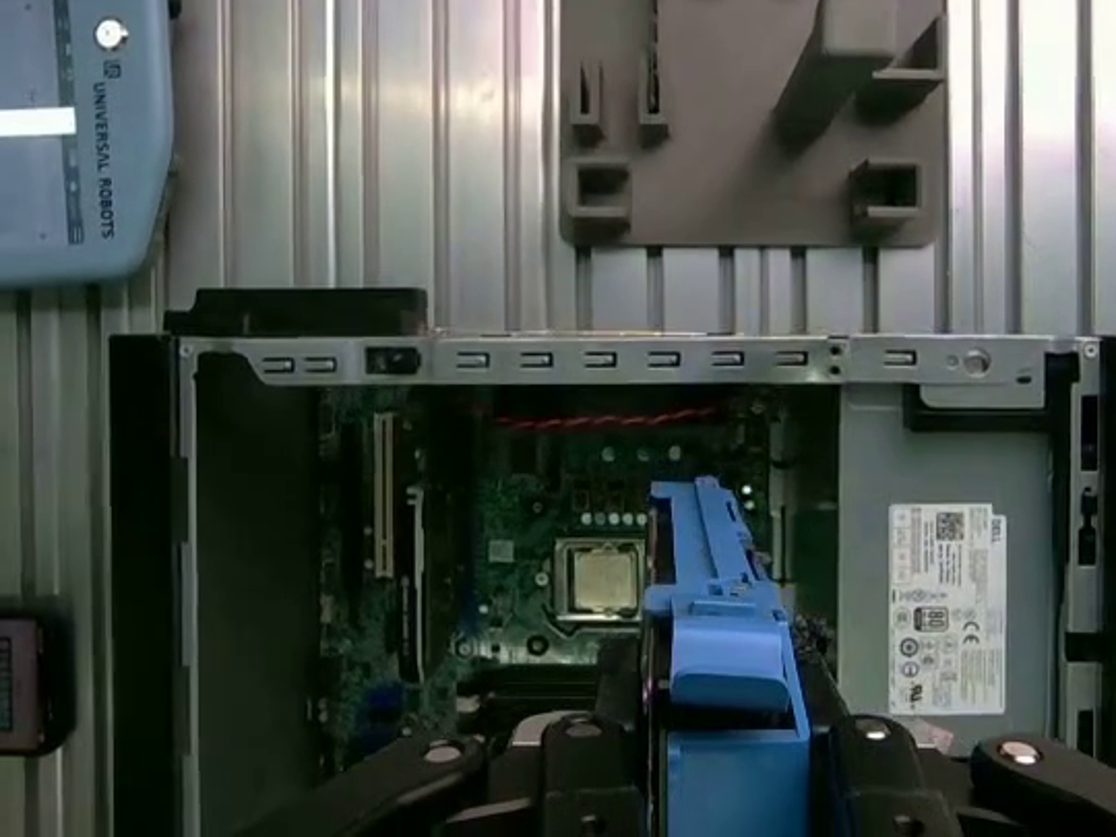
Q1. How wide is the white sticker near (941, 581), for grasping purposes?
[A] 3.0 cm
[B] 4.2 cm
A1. B

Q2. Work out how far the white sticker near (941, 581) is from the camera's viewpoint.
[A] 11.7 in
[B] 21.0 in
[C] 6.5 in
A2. A

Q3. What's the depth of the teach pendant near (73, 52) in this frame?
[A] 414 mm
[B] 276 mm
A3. A

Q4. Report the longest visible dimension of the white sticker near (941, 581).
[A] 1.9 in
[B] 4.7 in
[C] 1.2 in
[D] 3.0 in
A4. D

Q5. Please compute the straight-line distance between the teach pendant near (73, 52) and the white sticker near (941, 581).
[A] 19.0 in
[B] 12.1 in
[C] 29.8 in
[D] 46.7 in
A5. A

